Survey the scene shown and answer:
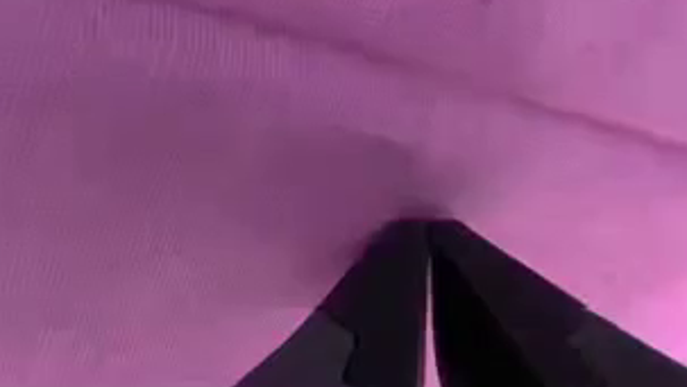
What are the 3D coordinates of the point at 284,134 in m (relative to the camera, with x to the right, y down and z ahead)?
(-0.007, -0.008, 0.094)

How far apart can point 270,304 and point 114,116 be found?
3.8 centimetres

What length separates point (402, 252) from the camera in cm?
9.1

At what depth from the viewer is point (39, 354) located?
0.327 feet

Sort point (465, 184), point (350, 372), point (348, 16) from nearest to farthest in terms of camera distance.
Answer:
point (350, 372), point (348, 16), point (465, 184)

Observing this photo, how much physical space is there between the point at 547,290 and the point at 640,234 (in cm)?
6.0

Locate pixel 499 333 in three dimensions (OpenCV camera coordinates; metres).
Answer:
(0.015, 0.014, 0.073)

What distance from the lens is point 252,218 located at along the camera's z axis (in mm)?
100

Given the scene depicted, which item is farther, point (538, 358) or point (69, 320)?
point (69, 320)

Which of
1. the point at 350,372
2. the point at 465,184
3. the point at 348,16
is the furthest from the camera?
the point at 465,184

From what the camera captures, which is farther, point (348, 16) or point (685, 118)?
point (685, 118)

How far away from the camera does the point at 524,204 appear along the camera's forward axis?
11.7 centimetres

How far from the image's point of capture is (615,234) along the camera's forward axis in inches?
5.06

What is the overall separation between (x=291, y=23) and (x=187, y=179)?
0.078ft

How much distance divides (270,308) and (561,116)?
0.170 ft

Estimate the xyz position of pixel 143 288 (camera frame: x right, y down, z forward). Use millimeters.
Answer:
(-26, 12, 99)

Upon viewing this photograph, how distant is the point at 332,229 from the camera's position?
105 millimetres

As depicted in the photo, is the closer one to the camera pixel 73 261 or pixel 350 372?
pixel 350 372

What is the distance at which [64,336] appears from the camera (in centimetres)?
9.9

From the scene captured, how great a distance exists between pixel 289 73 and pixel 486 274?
34 millimetres

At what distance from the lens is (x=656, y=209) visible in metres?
0.130

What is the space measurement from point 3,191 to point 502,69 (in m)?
0.065

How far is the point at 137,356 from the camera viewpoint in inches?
4.15
